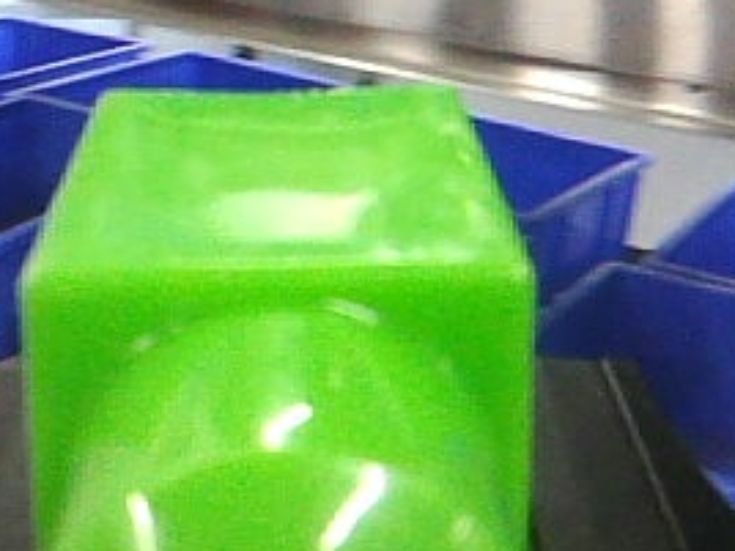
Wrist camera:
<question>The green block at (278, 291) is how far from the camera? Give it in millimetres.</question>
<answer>Approx. 91 mm.</answer>
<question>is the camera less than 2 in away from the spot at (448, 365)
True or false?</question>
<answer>False.</answer>
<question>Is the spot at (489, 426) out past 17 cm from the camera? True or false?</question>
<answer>False.</answer>
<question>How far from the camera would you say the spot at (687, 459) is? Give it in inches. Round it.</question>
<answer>Approx. 4 in.</answer>
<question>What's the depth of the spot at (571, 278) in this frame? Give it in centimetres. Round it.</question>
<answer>Approx. 174 cm.</answer>
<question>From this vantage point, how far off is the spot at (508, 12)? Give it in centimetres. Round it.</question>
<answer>Approx. 98 cm.</answer>
